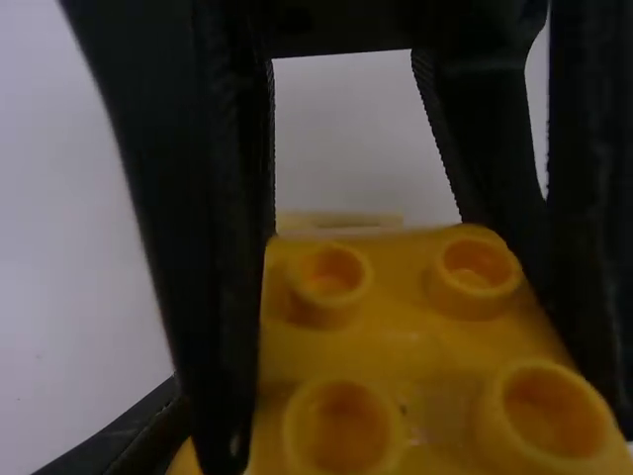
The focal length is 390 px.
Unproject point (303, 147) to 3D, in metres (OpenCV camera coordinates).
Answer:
(-0.010, -0.041, 0.168)

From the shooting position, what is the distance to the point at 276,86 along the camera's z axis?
201mm

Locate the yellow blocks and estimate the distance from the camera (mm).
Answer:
(415, 346), 46 mm

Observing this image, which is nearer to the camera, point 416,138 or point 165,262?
point 165,262

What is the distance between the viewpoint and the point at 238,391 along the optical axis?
0.137 feet

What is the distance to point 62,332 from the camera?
11.1 centimetres

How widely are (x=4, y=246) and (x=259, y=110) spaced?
11.9cm

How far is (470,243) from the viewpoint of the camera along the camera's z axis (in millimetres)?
51

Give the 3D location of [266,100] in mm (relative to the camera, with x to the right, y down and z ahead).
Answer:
(-11, -27, 74)

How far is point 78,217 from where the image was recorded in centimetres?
14.0

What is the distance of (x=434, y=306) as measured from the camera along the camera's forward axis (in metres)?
0.048

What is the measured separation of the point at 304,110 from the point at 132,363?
13.4 cm

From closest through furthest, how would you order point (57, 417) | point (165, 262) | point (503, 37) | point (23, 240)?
point (165, 262) < point (503, 37) < point (57, 417) < point (23, 240)

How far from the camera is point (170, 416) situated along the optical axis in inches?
2.57

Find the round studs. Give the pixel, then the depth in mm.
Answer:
[476, 265], 52 mm

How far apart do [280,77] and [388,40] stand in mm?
129

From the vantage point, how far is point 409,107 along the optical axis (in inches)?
7.46

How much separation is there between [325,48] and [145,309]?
0.090 meters

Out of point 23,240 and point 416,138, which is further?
point 416,138
